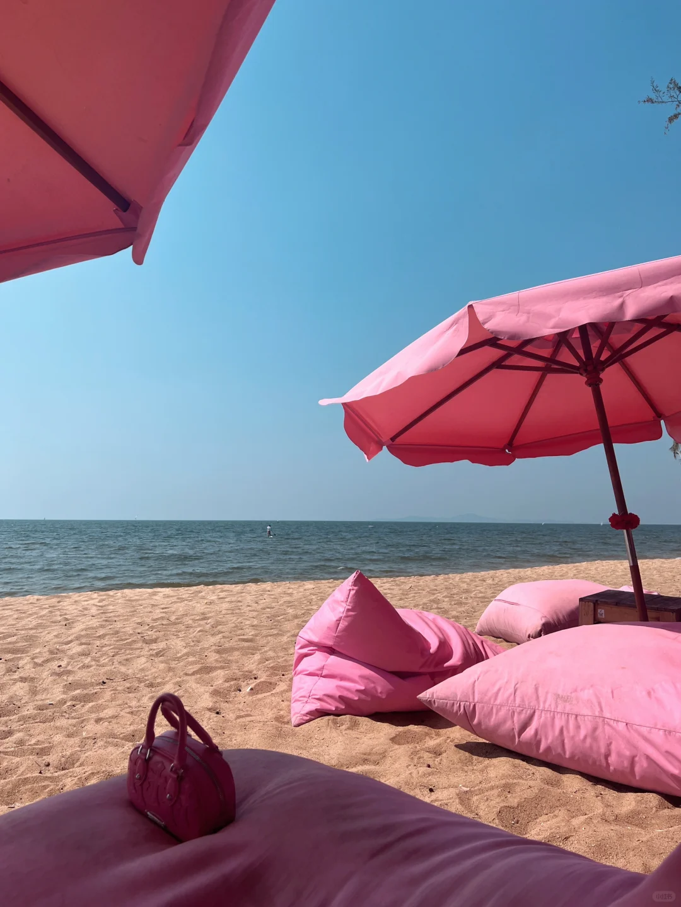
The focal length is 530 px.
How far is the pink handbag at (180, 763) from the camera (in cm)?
108.5
